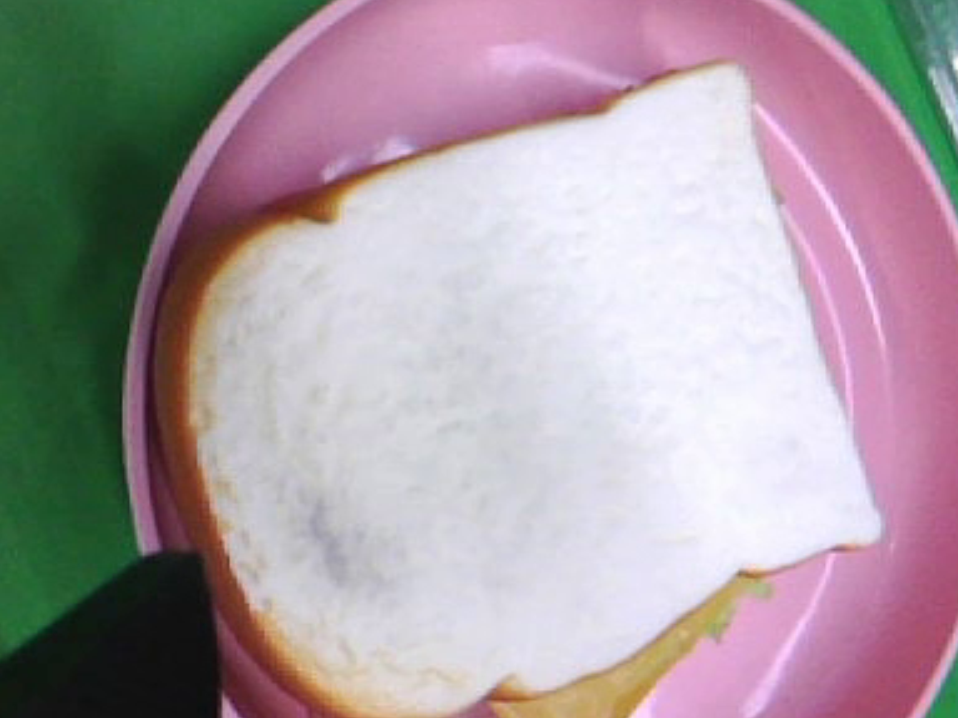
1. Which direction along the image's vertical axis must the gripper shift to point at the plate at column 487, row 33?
Looks like up.
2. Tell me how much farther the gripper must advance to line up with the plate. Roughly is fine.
Looks like 7 inches.
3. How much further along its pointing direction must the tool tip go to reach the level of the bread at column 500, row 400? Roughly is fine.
Estimated 4 inches.
